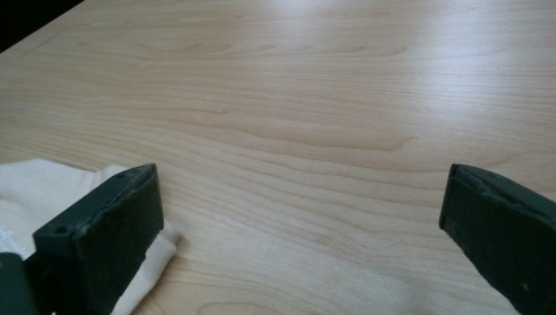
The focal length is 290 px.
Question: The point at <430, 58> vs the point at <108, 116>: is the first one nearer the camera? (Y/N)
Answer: Y

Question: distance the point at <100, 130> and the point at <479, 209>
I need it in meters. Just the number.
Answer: 0.276

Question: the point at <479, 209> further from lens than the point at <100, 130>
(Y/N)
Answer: N

